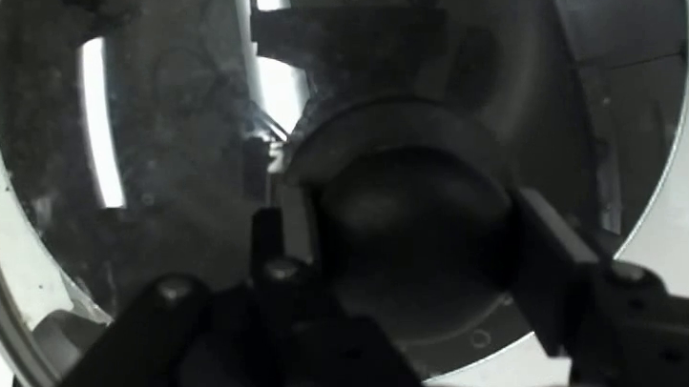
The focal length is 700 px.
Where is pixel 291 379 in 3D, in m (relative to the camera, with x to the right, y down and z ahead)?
(-0.008, 0.027, 0.104)

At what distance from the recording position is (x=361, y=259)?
0.156m

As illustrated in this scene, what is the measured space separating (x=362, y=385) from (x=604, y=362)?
1.76 inches

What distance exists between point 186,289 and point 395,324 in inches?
2.35

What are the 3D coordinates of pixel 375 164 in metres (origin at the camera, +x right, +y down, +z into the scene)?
(0.007, -0.007, 0.158)

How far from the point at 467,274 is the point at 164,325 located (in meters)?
0.074

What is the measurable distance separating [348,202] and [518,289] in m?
0.044

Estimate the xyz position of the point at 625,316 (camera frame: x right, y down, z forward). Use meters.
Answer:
(0.043, 0.019, 0.115)

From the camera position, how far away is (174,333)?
106 millimetres

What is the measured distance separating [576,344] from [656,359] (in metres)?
0.038

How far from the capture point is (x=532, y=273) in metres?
0.158

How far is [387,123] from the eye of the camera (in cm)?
16.9

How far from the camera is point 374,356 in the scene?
0.322 feet

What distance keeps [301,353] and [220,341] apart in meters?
0.020

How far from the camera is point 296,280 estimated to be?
0.123 meters

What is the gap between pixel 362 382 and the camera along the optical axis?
0.305 feet

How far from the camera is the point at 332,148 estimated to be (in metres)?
0.169

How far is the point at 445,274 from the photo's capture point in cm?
15.7
